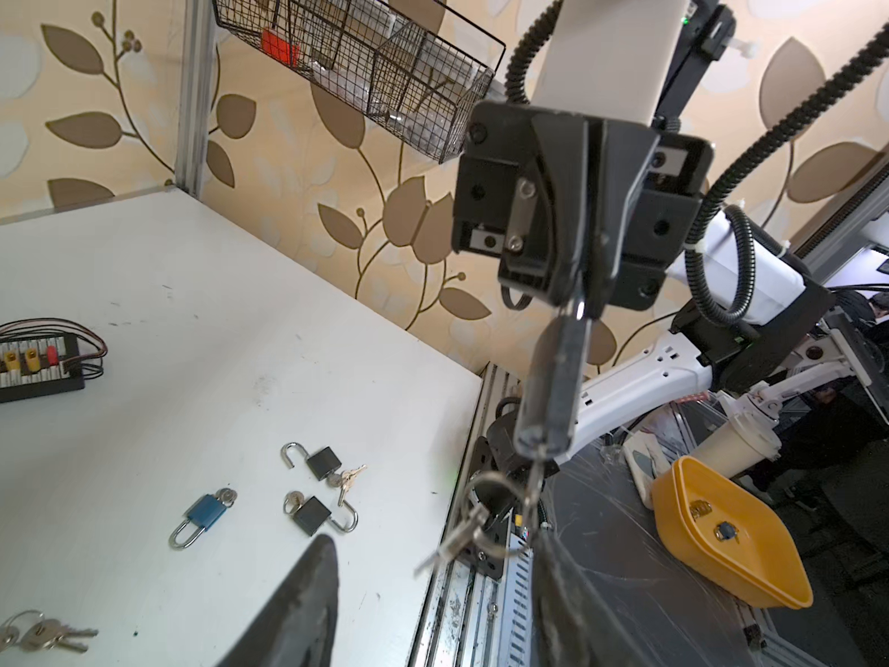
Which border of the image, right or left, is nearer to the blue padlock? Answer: left
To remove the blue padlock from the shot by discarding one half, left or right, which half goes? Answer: left
